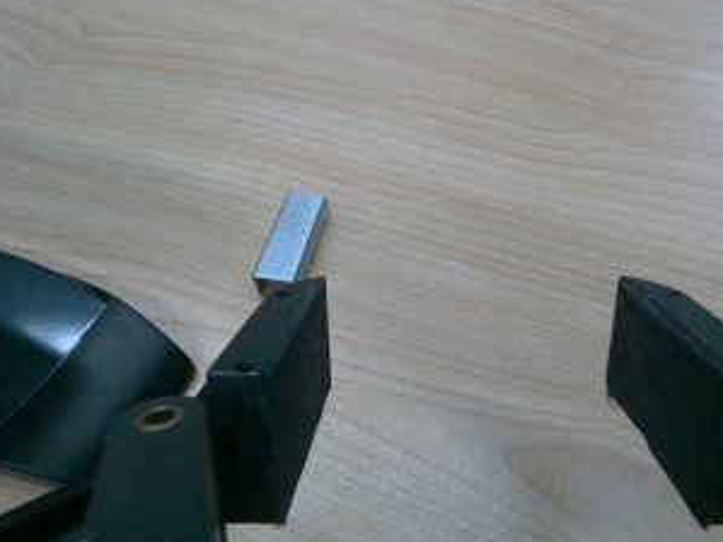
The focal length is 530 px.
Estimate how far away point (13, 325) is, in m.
0.14
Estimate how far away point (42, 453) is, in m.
0.12
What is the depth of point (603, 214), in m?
0.18
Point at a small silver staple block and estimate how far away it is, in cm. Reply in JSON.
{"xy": [288, 252], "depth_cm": 15.6}
